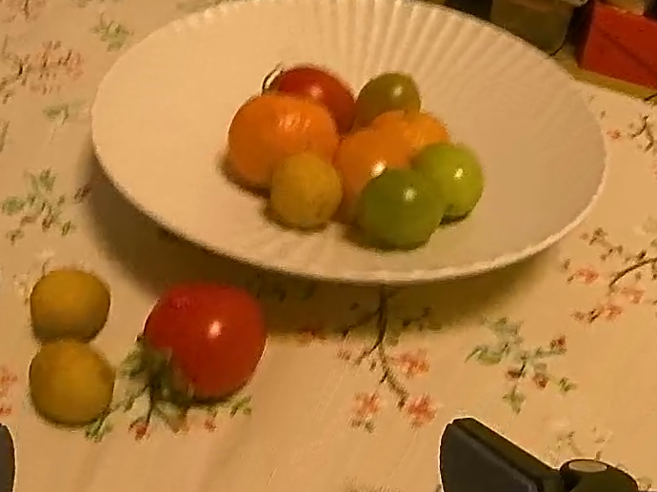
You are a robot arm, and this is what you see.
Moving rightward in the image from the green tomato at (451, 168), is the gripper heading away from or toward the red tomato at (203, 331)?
away from

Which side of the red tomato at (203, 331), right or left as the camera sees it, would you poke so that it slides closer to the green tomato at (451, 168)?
left

